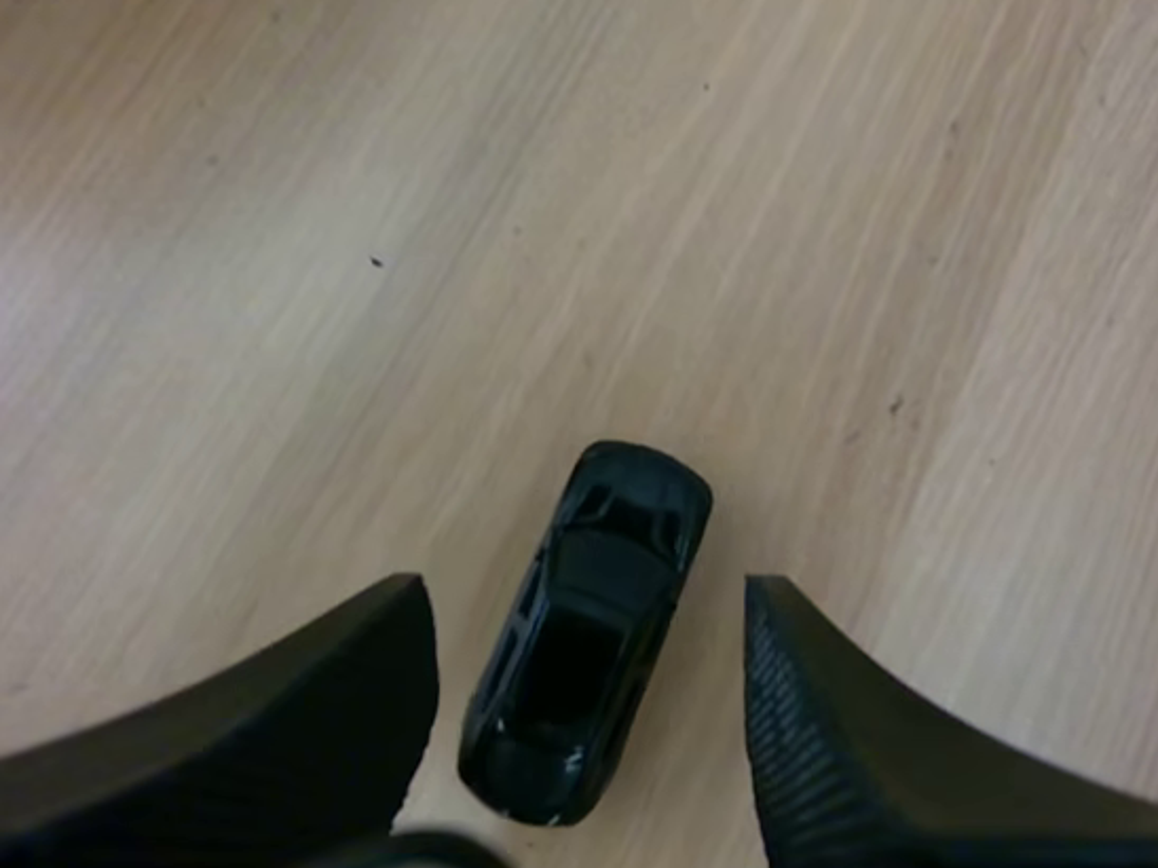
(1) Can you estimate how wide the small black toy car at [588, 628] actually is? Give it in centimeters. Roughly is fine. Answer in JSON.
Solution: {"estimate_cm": 3}
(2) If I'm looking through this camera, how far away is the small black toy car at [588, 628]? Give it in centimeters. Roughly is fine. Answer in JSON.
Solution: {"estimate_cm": 14}
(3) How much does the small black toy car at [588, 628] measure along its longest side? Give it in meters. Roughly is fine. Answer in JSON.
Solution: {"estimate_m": 0.07}
